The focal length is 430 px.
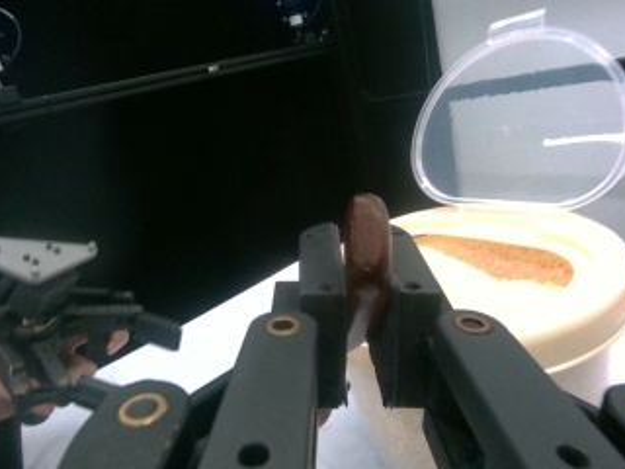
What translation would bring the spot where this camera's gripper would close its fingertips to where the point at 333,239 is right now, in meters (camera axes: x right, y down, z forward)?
(-0.004, -0.005, -0.008)

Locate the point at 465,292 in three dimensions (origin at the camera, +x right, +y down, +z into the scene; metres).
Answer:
(0.105, 0.040, 0.291)

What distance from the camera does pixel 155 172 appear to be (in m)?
1.188

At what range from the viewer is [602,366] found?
0.229 m

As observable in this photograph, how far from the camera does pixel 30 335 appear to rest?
302 mm

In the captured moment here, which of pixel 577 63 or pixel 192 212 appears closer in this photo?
pixel 577 63

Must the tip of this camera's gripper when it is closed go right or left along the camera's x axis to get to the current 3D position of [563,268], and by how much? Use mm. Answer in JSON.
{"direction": "right", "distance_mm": 146}

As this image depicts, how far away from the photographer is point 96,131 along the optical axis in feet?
3.519

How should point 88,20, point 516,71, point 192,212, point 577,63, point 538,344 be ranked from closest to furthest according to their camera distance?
point 538,344
point 577,63
point 516,71
point 88,20
point 192,212

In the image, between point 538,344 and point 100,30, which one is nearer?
point 538,344

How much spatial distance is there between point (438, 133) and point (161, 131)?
997mm

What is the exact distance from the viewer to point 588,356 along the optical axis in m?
0.203

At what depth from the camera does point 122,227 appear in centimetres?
114.8

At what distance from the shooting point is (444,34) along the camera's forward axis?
5.503 ft

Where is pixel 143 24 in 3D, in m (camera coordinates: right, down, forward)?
(-0.446, -0.555, 1.115)

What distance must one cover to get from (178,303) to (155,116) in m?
0.553

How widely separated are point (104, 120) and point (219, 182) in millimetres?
368

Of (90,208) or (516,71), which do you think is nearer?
(516,71)

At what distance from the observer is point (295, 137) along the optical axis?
58.86 inches

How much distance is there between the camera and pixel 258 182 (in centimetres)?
142.2

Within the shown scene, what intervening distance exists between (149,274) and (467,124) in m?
1.078

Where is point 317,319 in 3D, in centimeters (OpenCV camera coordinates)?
(0.1, 1.6, 7.9)

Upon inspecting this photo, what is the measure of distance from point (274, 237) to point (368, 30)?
806mm

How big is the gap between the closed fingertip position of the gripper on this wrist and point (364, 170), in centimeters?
156.8

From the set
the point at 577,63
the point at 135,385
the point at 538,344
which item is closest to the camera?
the point at 135,385

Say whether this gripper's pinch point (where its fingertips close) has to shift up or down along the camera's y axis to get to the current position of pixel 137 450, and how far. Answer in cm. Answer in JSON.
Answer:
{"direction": "down", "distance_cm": 1.9}

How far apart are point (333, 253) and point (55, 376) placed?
27.2 cm
